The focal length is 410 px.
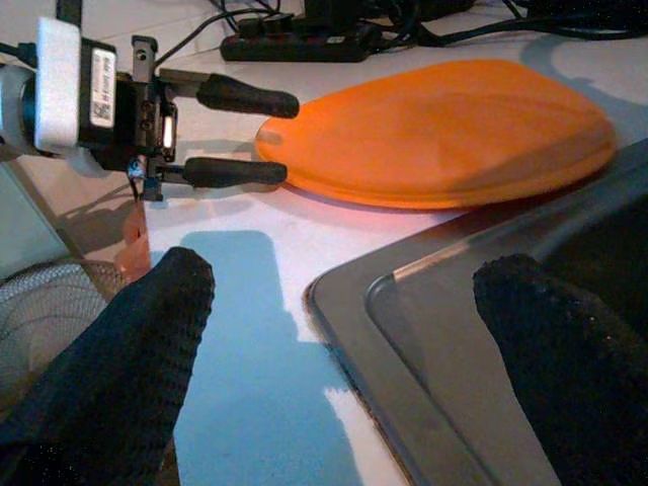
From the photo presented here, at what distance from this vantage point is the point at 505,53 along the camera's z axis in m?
0.44

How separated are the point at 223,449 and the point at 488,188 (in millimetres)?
185

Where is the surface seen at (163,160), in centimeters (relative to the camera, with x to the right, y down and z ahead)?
(-9.8, -4.6, 24.8)

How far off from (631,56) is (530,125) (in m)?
0.19

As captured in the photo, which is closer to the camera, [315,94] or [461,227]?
[461,227]

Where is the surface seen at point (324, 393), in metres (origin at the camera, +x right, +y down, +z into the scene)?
(0.000, 0.060, 0.153)

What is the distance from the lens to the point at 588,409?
64 mm

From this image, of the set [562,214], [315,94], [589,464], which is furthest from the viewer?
[315,94]

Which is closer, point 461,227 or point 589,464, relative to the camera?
point 589,464

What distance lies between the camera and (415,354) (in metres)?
0.15

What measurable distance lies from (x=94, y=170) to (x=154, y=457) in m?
0.21

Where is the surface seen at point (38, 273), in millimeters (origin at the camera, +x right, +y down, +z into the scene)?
(-628, 83, 889)

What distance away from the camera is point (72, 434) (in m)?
0.05

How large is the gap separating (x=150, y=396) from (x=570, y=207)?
0.738 ft

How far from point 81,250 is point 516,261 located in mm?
1010

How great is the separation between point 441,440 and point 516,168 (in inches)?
6.87

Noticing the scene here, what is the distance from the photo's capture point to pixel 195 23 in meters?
0.68

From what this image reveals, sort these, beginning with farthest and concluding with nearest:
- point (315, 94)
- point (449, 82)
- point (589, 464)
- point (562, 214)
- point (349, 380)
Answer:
point (315, 94) → point (449, 82) → point (562, 214) → point (349, 380) → point (589, 464)

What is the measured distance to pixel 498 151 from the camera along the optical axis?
0.26 m

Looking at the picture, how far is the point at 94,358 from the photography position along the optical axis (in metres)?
0.06

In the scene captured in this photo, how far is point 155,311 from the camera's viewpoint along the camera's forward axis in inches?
2.76

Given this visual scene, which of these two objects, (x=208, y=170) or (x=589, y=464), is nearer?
(x=589, y=464)

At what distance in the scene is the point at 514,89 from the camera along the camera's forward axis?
316mm
